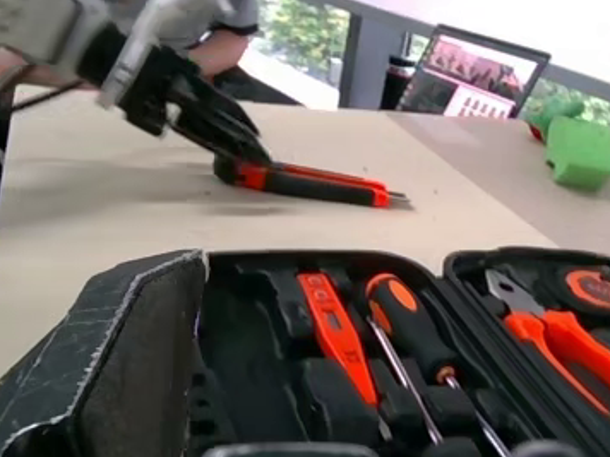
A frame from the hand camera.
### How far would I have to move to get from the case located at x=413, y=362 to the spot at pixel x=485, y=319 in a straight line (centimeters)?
I get 4.8 centimeters.

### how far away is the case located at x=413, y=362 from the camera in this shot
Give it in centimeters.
I'd estimate 30.7 centimeters.

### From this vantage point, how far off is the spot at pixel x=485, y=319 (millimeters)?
It's roughly 329 millimeters from the lens.

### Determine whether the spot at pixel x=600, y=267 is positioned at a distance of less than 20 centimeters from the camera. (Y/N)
N

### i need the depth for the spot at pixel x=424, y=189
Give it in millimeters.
It's 561 millimeters away.

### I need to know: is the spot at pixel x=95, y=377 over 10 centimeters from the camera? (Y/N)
N

